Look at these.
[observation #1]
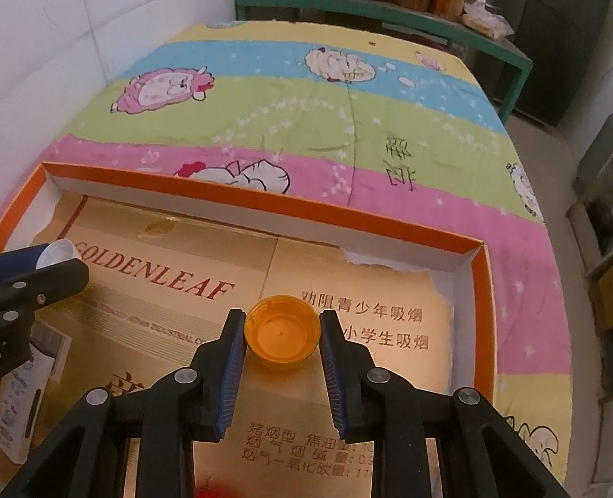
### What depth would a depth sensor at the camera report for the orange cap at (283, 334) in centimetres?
12

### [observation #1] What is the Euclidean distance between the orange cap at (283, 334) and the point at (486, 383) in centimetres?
9

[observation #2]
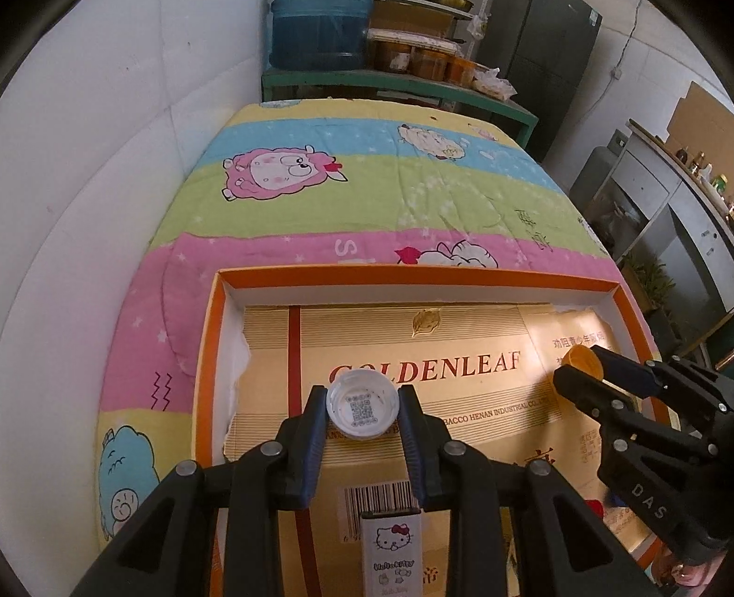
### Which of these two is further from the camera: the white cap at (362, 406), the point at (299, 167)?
point at (299, 167)

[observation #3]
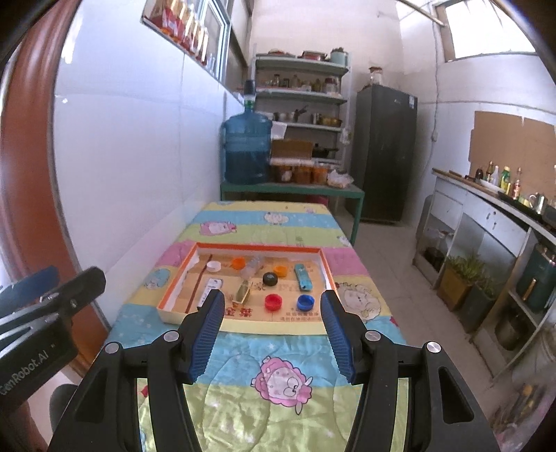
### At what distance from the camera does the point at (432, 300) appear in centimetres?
107

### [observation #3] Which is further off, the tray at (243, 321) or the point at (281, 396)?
tray at (243, 321)

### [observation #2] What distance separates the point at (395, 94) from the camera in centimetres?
116

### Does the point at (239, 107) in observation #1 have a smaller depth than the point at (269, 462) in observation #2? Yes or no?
No.

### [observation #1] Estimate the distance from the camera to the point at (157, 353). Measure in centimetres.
13

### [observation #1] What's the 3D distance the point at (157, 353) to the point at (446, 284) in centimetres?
16

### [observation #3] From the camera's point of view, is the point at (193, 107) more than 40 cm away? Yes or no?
Yes.

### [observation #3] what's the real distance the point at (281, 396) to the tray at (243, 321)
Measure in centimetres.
12

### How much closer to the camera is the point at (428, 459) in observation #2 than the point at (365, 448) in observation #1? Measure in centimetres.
4

